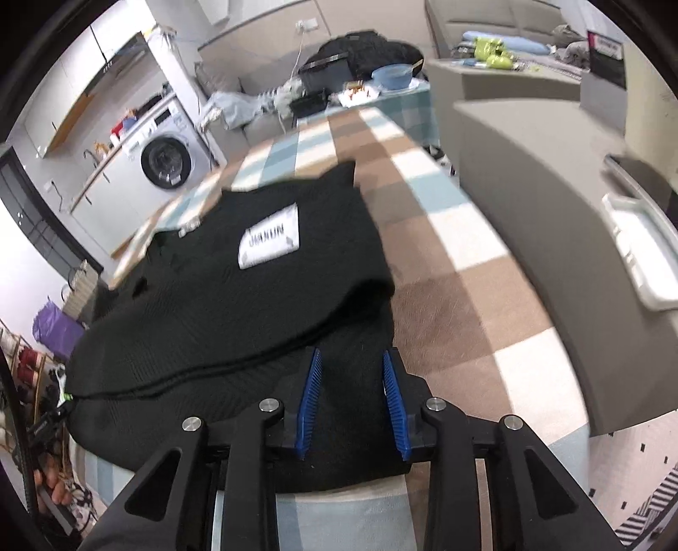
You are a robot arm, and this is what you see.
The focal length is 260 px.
<question>Would you say the checked tablecloth at pixel (445, 271) lies more than 30 cm from where the camera is?</question>
<answer>no</answer>
<question>From where the camera stands, is pixel (287, 98) or pixel (457, 392) closer?</question>
<answer>pixel (457, 392)</answer>
<question>I'd like the distance from the camera to pixel (295, 176).</question>
<answer>33.1 cm</answer>
<question>Check whether the distance from the camera to pixel (215, 161) exceeds 300 cm.</question>
<answer>no</answer>
<question>Tell me if pixel (470, 351) is beyond 7.8 cm from the camera.</question>
<answer>yes</answer>
